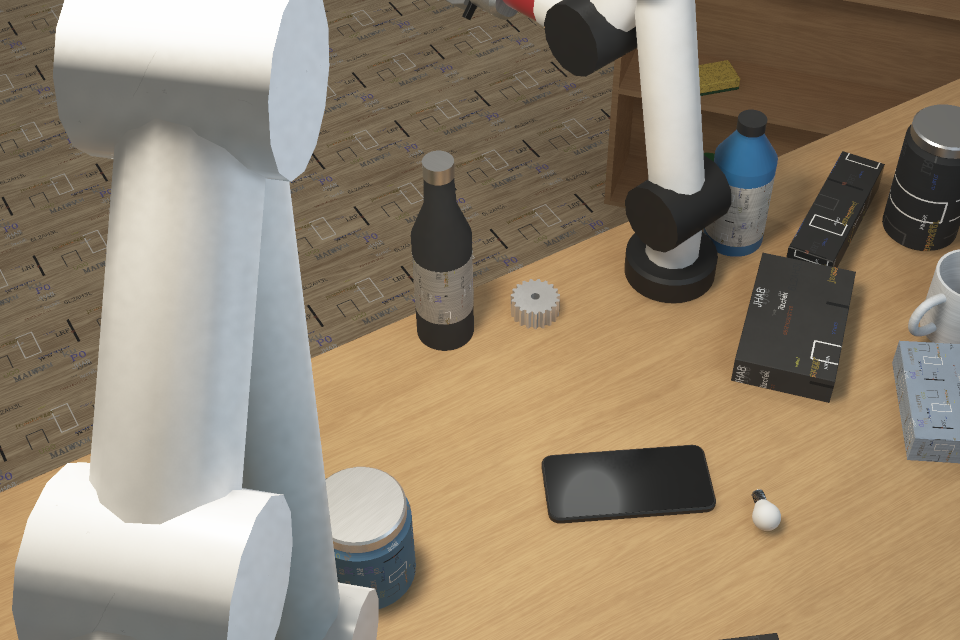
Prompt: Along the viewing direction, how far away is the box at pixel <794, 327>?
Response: 138 centimetres.

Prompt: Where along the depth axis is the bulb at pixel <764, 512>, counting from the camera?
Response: 124 centimetres.

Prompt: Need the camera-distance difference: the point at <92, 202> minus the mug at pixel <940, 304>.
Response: 156 centimetres.

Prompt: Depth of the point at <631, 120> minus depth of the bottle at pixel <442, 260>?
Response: 161 centimetres.

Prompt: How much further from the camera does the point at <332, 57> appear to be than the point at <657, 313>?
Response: 184 centimetres.

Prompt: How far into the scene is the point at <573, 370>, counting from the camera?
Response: 139 centimetres.

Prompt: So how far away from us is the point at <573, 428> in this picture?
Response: 134 centimetres.

